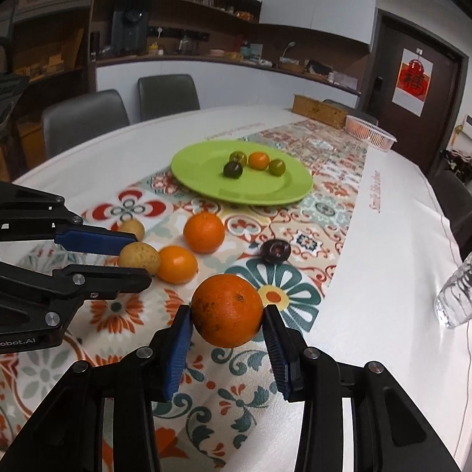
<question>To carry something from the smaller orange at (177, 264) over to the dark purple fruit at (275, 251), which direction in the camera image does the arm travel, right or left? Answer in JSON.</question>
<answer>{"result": "right"}</answer>
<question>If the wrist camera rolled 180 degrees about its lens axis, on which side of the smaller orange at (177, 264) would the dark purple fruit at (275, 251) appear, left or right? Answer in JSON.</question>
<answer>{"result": "left"}</answer>
